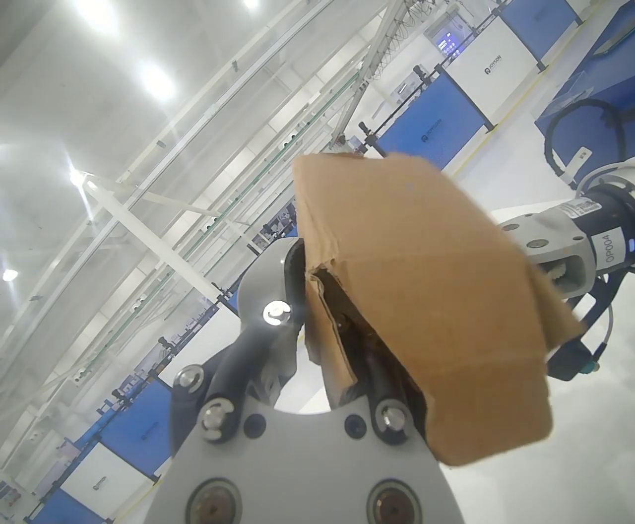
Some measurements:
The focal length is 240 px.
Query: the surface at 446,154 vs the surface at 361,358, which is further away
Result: The surface at 446,154 is the more distant one.
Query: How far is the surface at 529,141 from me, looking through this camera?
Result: 2.24 metres or so.
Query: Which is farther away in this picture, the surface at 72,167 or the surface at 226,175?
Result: the surface at 226,175
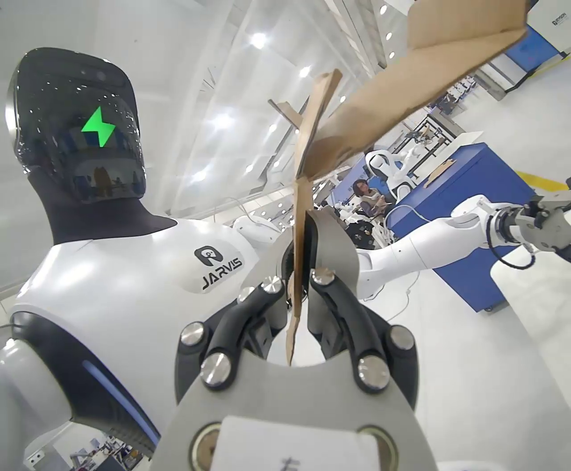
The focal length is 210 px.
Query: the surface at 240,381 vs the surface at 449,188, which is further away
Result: The surface at 449,188 is the more distant one.
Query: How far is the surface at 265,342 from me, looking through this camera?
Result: 0.08 metres or so.
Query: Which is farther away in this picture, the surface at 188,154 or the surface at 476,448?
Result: the surface at 188,154
